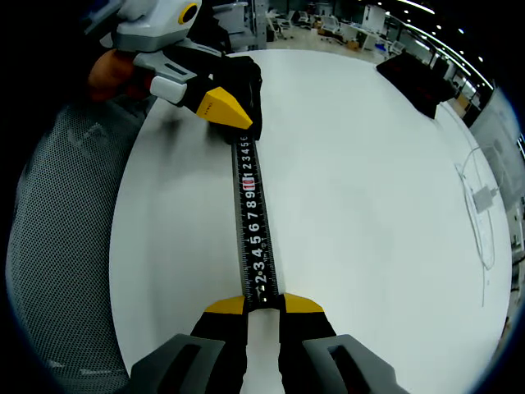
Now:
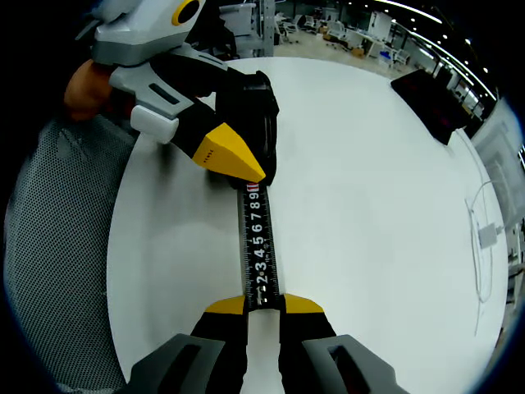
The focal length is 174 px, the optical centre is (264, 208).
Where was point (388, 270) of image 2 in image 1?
[376, 216]
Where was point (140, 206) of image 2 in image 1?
[150, 170]
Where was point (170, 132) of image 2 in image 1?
[180, 93]
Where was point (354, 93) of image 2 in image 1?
[340, 77]
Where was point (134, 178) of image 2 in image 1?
[144, 151]
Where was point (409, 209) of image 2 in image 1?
[394, 167]
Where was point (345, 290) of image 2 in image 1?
[334, 230]
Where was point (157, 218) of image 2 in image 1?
[165, 177]
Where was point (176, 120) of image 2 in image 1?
[185, 84]
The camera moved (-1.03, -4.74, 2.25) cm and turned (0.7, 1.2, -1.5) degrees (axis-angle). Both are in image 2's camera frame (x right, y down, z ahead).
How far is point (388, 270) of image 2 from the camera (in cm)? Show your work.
Same point in image 1: (376, 216)
Lens distortion: too large to triangulate
Depth: about 13.0 cm
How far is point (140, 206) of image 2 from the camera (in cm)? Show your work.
Same point in image 1: (150, 170)
Lens distortion: too large to triangulate
Depth: about 16.0 cm
